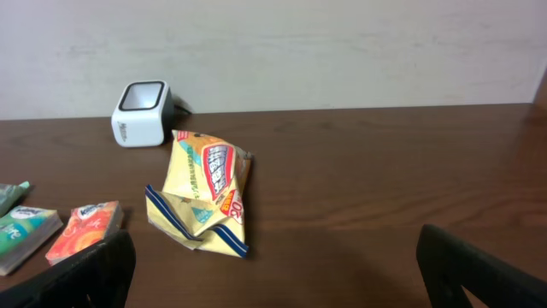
Identify the one closer to the camera: the spot at (427,232) or the white barcode scanner @ (141,114).
a. the spot at (427,232) b. the white barcode scanner @ (141,114)
a
Identify the one closer to the camera: the wooden table @ (359,171) or the yellow snack bag @ (201,192).
a. the wooden table b. the yellow snack bag
b
Identify the one closer to the camera: the spot at (473,178) or the spot at (72,109).
a. the spot at (473,178) b. the spot at (72,109)
a
Identify the one closer to the camera: the spot at (19,46) or the spot at (208,260).
a. the spot at (208,260) b. the spot at (19,46)
a
Identify the one closer to the camera: the spot at (325,214) or the bare wall @ (342,51).
a. the bare wall @ (342,51) b. the spot at (325,214)
b
Give the depth of the spot at (401,156) relative to the camera.
a. 43.5 cm b. 28.3 cm
a
